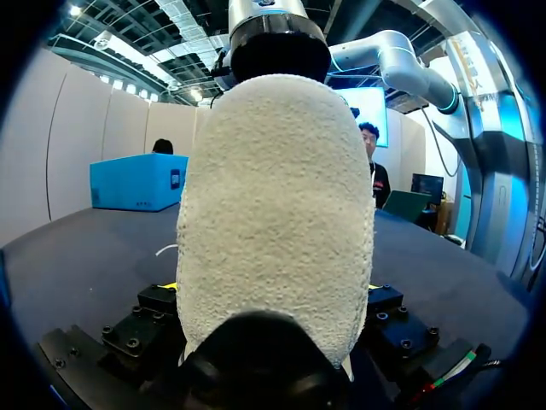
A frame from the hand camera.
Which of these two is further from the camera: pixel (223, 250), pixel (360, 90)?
Pixel (360, 90).
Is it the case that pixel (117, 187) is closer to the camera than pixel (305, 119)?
No.
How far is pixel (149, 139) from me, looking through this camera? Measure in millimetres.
Approx. 1963 millimetres.
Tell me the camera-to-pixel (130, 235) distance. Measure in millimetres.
Approx. 227 millimetres.
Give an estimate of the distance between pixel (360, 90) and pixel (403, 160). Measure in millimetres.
Approx. 1252 millimetres.
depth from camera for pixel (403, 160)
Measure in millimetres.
Approx. 2021 millimetres.
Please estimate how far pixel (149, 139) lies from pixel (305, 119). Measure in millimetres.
Approx. 2730 millimetres.
